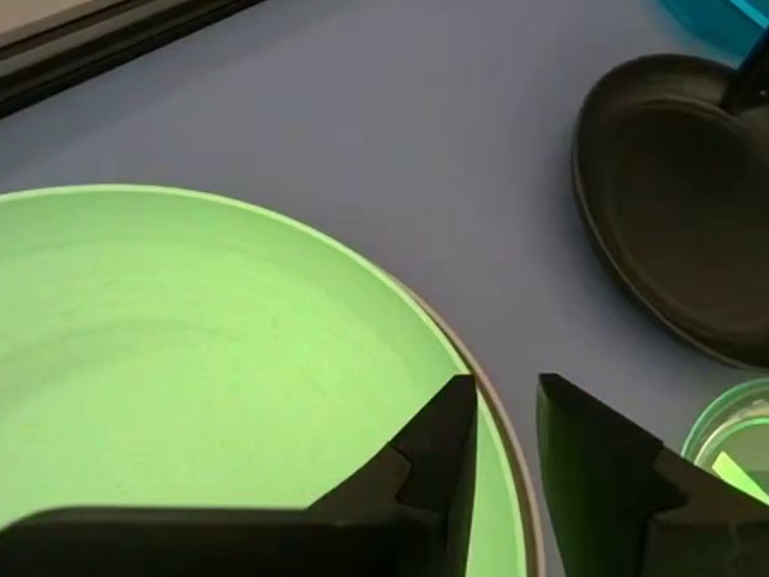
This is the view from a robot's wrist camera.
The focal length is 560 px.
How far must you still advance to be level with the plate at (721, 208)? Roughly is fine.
around 23 centimeters
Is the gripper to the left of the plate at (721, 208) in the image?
yes
